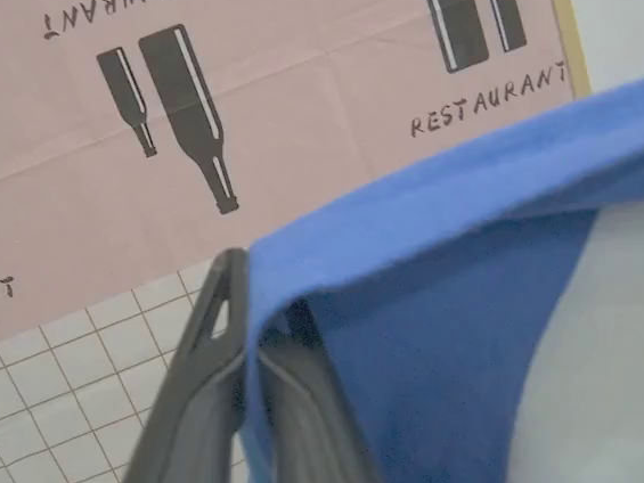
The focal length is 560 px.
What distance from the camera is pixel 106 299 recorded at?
1.666 ft

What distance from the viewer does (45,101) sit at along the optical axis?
44.8cm

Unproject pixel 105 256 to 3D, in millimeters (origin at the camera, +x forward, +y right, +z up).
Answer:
(497, -202, -14)

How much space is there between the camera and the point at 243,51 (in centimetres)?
49.2

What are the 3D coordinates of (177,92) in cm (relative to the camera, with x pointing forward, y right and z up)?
(48.2, -12.9, 13.4)

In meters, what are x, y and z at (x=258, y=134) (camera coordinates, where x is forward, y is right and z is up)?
(0.516, -0.060, 0.100)

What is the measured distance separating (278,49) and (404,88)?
129 millimetres

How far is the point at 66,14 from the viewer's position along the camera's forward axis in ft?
1.441

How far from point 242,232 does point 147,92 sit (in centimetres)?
15.7

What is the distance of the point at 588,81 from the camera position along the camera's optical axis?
1.955 ft

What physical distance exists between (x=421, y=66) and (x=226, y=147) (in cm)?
20.3

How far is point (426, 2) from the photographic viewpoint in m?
0.536

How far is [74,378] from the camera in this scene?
516 millimetres

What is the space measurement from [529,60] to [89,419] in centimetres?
56.1

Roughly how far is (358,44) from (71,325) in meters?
0.379

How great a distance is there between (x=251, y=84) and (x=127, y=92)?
112mm

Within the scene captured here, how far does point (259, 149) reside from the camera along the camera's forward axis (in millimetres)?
521

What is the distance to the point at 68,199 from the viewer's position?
473 millimetres
